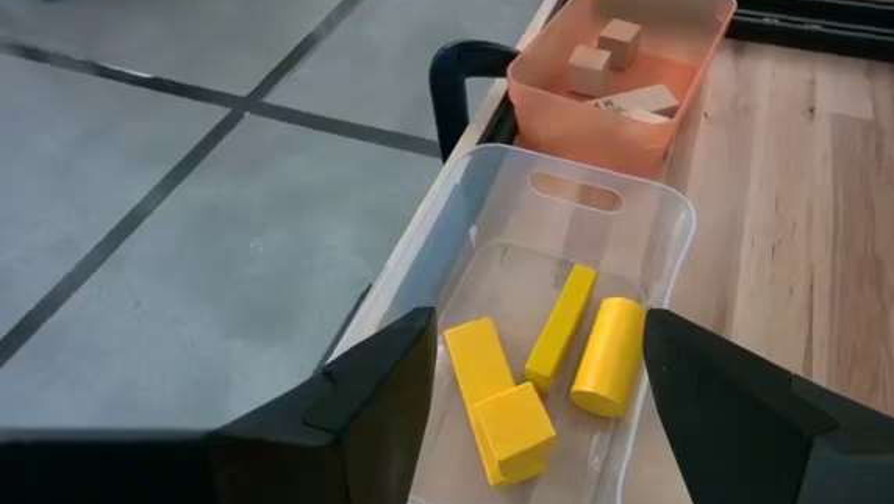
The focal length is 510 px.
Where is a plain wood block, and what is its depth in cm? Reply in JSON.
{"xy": [588, 60], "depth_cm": 43.7}
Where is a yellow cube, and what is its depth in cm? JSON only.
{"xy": [516, 426], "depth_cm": 24.4}
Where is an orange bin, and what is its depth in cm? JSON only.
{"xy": [682, 13], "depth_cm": 44.8}
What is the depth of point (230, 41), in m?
2.151
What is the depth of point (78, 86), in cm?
199.3
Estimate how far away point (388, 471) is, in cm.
7.2
